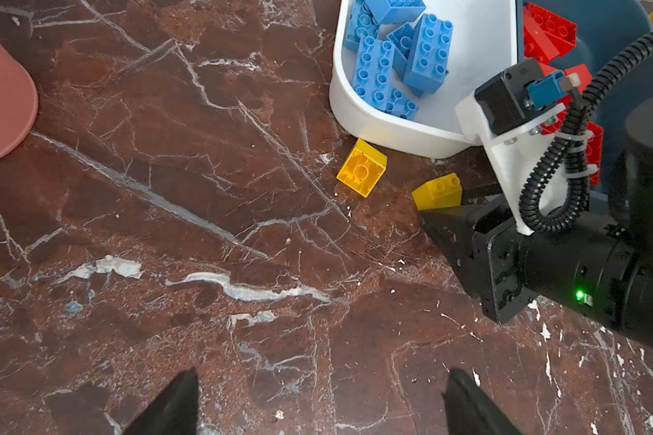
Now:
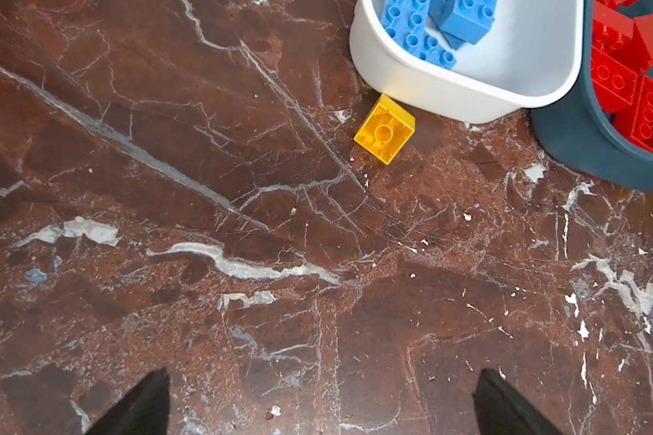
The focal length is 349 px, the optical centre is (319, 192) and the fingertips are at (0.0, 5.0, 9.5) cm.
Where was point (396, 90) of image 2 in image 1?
[369, 135]
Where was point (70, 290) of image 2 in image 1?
[103, 317]
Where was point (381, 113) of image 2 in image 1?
[357, 155]
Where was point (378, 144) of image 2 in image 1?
[357, 181]
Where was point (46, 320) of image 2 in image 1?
[83, 345]
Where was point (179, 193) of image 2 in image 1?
[191, 231]
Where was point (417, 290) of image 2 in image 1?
[397, 304]
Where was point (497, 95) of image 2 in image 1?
[448, 138]
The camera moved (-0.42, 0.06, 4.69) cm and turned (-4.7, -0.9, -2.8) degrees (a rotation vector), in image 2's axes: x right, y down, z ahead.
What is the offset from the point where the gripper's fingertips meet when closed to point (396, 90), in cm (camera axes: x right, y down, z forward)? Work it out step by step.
In image 1: (369, 135)
Lens distortion: small, but non-square pixels can throw off triangulation
Depth by eye ≈ 25.1 cm
Right of the camera ≈ 5.5 cm
Down from the camera ≈ -6.9 cm
Offset = (right, down, depth) − fingertips = (5.5, -6.9, 25.1) − (0.0, 5.0, 9.5) = (5.5, -11.9, 15.6) cm
Would the fingertips close on that exact spot? no
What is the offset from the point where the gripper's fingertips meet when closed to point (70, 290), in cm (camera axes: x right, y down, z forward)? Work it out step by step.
In image 1: (103, 317)
Lens distortion: small
Corrected for the turn = (103, 317) rotated by (4.7, 0.9, 2.8) degrees = (111, 274)
Disparity in x = 111 − 70 = 41 px
Pixels from centre = 111 − 319 = -208 px
Depth = (focal length × move right − pixels from centre × move ahead) / disparity = (349 × (-0.42) − (-208) × 4.69) / 41 = (-146.58 − (-975.52)) / 41 = 828.94 / 41 = 20.2 cm
Right of the camera ≈ -14.5 cm
Down from the camera ≈ 5.3 cm
Offset = (right, down, depth) − fingertips = (-14.5, 5.3, 20.2) − (0.0, 5.0, 9.5) = (-14.5, 0.3, 10.7) cm
Would the fingertips close on that exact spot? no
